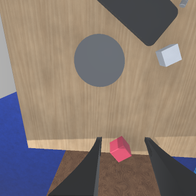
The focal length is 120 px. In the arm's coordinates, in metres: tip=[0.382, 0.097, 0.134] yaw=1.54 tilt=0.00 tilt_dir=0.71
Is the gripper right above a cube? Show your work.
Cube: pixel (120, 149)
Going straight down, the gripper lands at: (115, 96)
Gap right in the image ≈ 0.010 m
Gap up in the image ≈ -0.110 m
Image right, in the arm's axes = (cos(yaw), sin(yaw)) = (cos(1.54), sin(1.54)) = (0.031, 1.000)
Image up, in the arm's axes = (-sin(yaw), cos(yaw)) = (-1.000, 0.031)
Move = gap right · image right + gap up · image up = 0.010 · (0.031, 1.000) + (-0.110) · (-1.000, 0.031) = (0.110, 0.007) m
New position = tip + move = (0.382, 0.097) + (0.110, 0.007) = (0.492, 0.104) m
Distance to move = √(0.110² + 0.007²) = 0.110 m
Lined up (within 0.02 m)? 0.110 ≥ 0.02, so no
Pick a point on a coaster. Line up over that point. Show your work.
Coaster: pixel (99, 60)
Going straight down, the gripper lands at: (115, 96)
Gap right in the image ≈ -0.034 m
Gap up in the image ≈ 0.074 m
Image right, in the arm's axes = (cos(yaw), sin(yaw)) = (cos(1.54), sin(1.54)) = (0.031, 1.000)
Image up, in the arm's axes = (-sin(yaw), cos(yaw)) = (-1.000, 0.031)
Move = gap right · image right + gap up · image up = -0.034 · (0.031, 1.000) + 0.074 · (-1.000, 0.031) = (-0.075, -0.032) m
New position = tip + move = (0.382, 0.097) + (-0.075, -0.032) = (0.307, 0.065) m
Distance to move = √((-0.075)² + (-0.032)²) = 0.082 m
Lined up before the move (within 0.02 m)? 0.082 ≥ 0.02, so no
